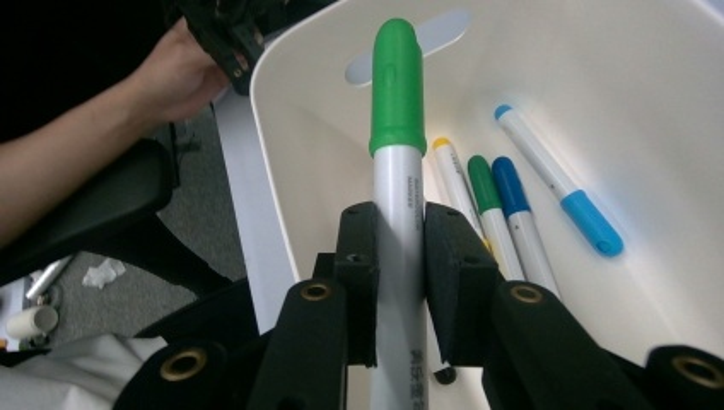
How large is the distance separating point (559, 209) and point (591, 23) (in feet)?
0.39

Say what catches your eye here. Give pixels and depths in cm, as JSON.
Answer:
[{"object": "white bin", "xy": [649, 103], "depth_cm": 18.9}, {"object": "green-capped marker", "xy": [398, 127], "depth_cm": 9.7}]

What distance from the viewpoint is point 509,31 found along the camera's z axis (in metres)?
0.24

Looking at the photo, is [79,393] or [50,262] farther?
[50,262]

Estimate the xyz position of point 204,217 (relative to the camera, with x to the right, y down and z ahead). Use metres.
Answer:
(-0.511, 0.042, 1.198)

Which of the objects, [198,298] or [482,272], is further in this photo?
[198,298]

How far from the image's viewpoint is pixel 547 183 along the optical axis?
0.26 metres

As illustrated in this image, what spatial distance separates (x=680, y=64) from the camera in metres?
0.16

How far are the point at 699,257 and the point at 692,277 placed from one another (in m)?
0.02

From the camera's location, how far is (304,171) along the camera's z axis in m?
0.21

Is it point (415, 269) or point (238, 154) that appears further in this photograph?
point (238, 154)

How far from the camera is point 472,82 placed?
272 mm

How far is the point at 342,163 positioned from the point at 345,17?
107mm

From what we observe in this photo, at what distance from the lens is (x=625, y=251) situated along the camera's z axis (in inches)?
9.39

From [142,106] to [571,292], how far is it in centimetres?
37.5

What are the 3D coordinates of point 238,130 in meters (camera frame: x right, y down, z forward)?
(-0.127, -0.076, 0.381)

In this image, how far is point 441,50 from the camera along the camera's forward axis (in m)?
0.24

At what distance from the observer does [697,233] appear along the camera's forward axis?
19.4cm
